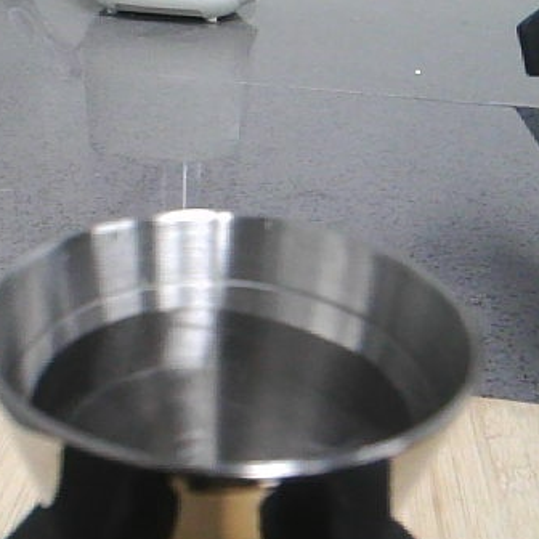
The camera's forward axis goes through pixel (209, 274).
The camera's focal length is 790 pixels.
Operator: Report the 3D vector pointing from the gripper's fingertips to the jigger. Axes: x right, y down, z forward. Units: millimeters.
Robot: [3, -21, -16]
